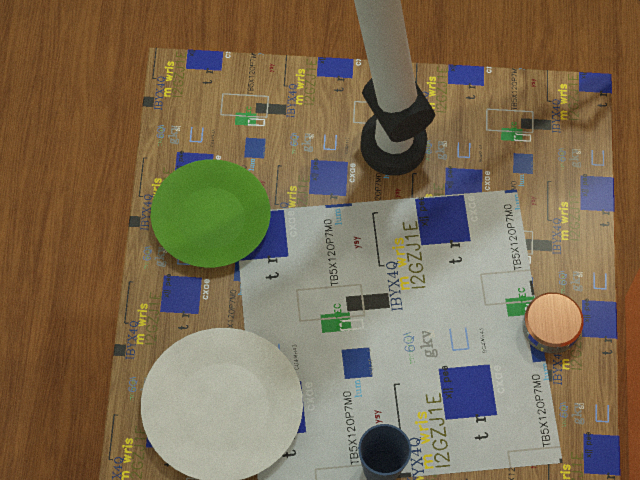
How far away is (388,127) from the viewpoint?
2.31m

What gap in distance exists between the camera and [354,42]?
360.1cm

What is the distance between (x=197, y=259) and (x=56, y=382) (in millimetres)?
998

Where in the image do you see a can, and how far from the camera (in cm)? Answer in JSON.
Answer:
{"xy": [552, 323], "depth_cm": 230.8}

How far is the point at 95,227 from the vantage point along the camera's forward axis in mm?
3401

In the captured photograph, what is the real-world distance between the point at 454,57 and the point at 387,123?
1.32 metres

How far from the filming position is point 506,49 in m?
3.60

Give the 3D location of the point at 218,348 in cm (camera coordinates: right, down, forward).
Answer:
(-14.6, 15.6, 230.9)

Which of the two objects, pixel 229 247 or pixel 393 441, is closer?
pixel 393 441

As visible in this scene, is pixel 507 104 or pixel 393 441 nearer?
pixel 393 441

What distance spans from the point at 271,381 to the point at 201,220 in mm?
277

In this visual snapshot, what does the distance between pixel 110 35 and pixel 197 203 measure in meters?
1.28

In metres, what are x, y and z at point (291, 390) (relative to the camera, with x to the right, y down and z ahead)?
(-0.040, 0.213, 2.280)

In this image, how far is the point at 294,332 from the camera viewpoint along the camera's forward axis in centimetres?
233.3

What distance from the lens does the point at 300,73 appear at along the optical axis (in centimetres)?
251.4

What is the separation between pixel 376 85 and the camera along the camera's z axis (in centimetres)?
223.7

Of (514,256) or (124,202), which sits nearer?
(514,256)

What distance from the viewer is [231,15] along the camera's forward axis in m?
3.62
